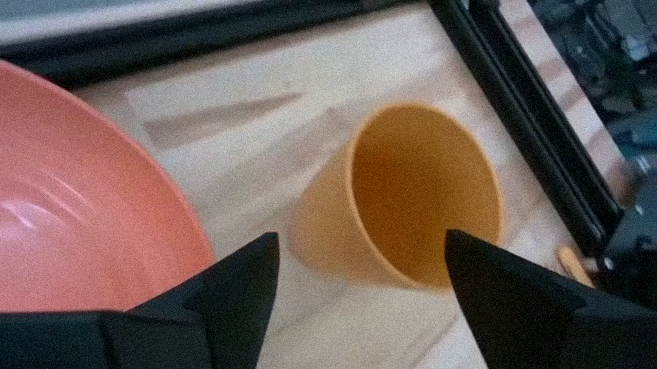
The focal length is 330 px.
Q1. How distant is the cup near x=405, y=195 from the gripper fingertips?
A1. 8.3 cm

